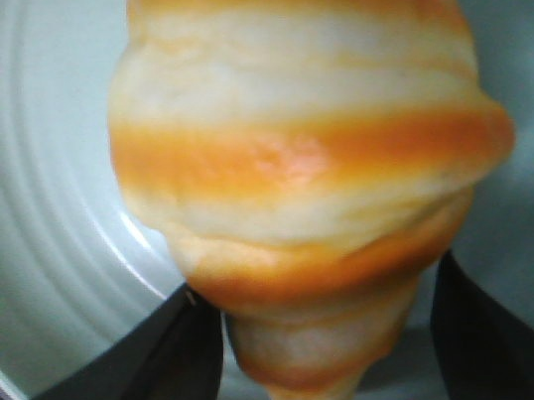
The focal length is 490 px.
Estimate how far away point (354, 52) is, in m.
0.08
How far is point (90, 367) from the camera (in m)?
0.07
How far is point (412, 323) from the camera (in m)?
0.09
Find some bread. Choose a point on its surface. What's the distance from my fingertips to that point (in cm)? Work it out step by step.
Where the fingertips would meet: pixel (327, 312), depth ≈ 11.7 cm
Bread: pixel (308, 130), depth ≈ 7.4 cm
Ahead = object depth − fingertip depth = 7.4 − 11.7 = -4.3 cm
Right of the fingertips ≈ -0.4 cm
Down from the fingertips ≈ -3.9 cm
Total distance = √(ahead² + right² + down²) = √((-4.3)² + (-0.4)² + (-3.9)²) = 5.8 cm
